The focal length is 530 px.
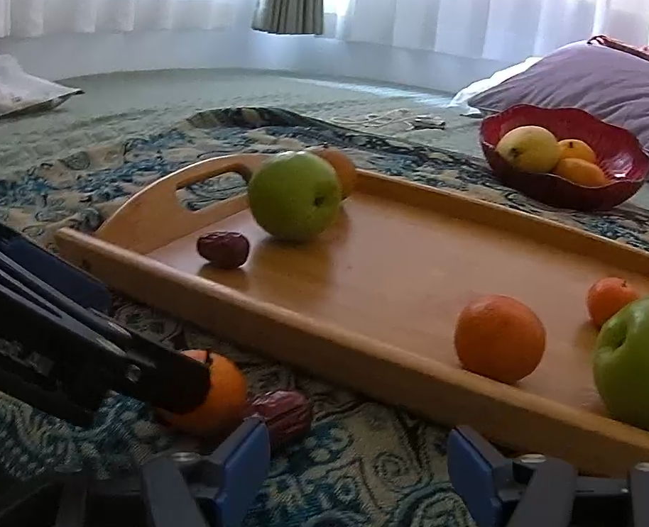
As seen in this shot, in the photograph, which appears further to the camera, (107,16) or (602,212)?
(107,16)

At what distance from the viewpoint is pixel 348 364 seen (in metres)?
0.209

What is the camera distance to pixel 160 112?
83.0 cm

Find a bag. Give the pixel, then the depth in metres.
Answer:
[16, 86], 0.845 metres

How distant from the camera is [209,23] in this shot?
158.2cm

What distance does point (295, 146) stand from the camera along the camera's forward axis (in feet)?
1.950

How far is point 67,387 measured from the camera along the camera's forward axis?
108 millimetres

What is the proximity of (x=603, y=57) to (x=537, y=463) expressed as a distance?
113.2 centimetres

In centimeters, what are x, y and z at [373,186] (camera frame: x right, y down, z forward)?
(4.1, -6.5, 44.6)

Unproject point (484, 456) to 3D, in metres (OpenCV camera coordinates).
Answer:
(0.032, 0.039, 0.098)

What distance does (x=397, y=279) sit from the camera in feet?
1.004

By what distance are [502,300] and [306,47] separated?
190.8 cm

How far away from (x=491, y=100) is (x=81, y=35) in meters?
1.041

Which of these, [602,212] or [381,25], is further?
[381,25]

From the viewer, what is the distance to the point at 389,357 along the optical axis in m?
0.200

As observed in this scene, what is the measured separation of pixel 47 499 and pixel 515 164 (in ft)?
1.853

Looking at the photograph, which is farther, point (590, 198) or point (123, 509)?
point (590, 198)

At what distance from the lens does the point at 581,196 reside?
517 millimetres
